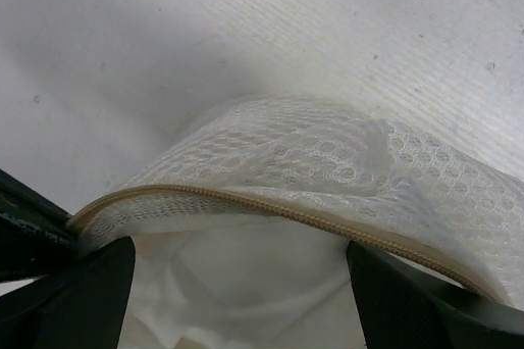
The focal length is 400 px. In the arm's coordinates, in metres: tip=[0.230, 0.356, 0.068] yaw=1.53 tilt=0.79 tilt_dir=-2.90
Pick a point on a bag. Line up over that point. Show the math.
Bag: at (244, 333)
Where the gripper would land: (248, 228)
Gap right in the image ~ -0.003 m
Gap up in the image ~ -0.050 m
Image right, in the arm's axes = (cos(yaw), sin(yaw)) = (cos(1.53), sin(1.53)) = (0.041, 0.999)
Image up, in the arm's axes = (-sin(yaw), cos(yaw)) = (-0.999, 0.041)
Move = gap right * image right + gap up * image up = -0.003 * (0.041, 0.999) + (-0.050) * (-0.999, 0.041) = (0.050, -0.005) m
Goal = tip + move = (0.230, 0.356) + (0.050, -0.005) = (0.280, 0.351) m
Length of the move = sqrt(0.050**2 + (-0.005)**2) = 0.050 m
Already lined up (within 0.02 m)? 0.050 >= 0.02, so no
